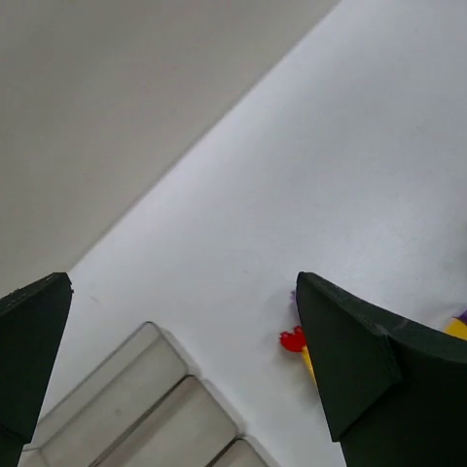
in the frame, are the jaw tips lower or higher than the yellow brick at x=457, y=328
higher
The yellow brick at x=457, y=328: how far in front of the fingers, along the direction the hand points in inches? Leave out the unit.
3.3
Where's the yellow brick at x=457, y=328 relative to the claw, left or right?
right
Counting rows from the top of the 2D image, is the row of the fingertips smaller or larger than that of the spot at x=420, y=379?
smaller
